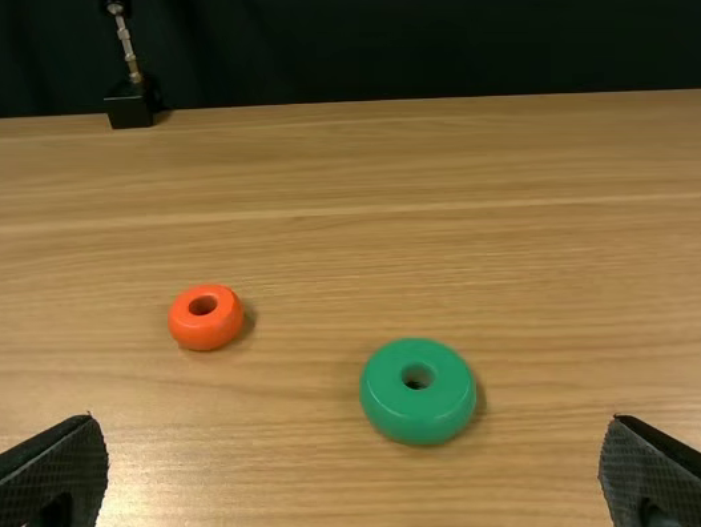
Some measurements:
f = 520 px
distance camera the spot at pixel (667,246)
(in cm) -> 36.6 cm
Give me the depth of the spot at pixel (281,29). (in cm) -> 65.8 cm
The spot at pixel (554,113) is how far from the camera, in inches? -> 21.8 in
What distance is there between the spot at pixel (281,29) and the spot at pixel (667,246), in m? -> 0.518 m
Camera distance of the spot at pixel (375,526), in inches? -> 8.7 in
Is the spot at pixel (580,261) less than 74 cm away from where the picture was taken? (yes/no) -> yes
